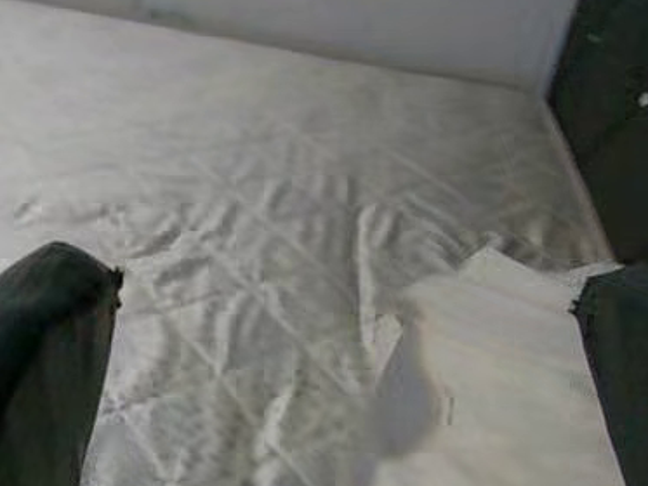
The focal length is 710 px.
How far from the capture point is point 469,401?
45.9 centimetres

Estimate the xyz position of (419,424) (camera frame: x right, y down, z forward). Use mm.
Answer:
(62, 119, 463)

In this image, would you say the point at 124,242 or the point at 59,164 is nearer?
the point at 124,242

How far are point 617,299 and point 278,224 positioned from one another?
0.770 metres

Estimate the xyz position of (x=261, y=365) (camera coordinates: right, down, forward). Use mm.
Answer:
(-59, 115, 663)

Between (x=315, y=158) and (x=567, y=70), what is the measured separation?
1.670 ft

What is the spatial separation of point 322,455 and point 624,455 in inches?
20.57

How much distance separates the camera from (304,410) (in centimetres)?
62.9

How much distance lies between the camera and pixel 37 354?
71 millimetres

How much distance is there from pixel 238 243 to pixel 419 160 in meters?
0.359

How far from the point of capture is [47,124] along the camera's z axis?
3.171ft

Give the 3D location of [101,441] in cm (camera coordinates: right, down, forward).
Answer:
(-17.9, 16.1, 56.1)

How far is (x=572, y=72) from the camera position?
120.2 centimetres

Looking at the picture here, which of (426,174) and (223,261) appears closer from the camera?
(223,261)

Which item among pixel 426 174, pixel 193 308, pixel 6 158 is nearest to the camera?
pixel 193 308

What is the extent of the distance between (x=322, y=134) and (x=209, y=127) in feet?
0.558

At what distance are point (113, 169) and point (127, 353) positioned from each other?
337 mm

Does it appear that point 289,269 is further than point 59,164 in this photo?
No

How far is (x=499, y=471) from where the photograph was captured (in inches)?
15.95

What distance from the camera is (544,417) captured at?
0.431 meters

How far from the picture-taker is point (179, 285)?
2.409ft

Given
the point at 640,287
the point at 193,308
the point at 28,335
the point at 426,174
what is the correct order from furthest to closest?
the point at 426,174 → the point at 193,308 → the point at 640,287 → the point at 28,335

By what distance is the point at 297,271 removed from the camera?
789mm
